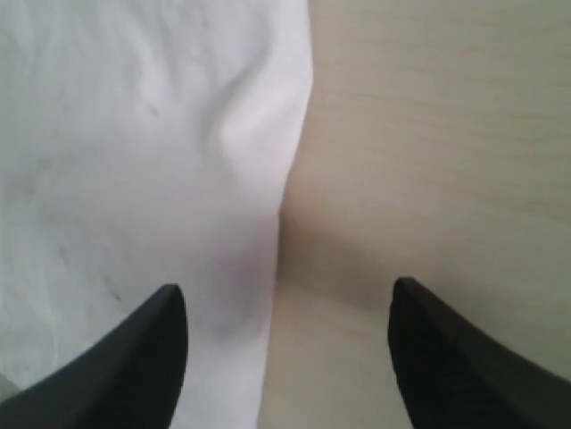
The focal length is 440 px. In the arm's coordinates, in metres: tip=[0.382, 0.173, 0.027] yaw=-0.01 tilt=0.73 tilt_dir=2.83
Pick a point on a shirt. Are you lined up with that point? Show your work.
Shirt: at (135, 161)
Spot straight below the gripper: (351, 287)
Error right in the image: about -0.099 m
Error up in the image: about 0.036 m
Image right, in the arm's axes = (cos(yaw), sin(yaw)) = (cos(-0.01), sin(-0.01)) = (1.000, -0.010)
Image up, in the arm's axes = (-sin(yaw), cos(yaw)) = (0.010, 1.000)
Move = error right * image right + error up * image up = -0.099 * (1.000, -0.010) + 0.036 * (0.010, 1.000) = (-0.099, 0.037) m
New position = tip + move = (0.382, 0.173) + (-0.099, 0.037) = (0.283, 0.210) m
Length of the move = sqrt((-0.099)^2 + 0.037^2) = 0.106 m
Lined up (within 0.02 m)? 0.106 >= 0.02, so no
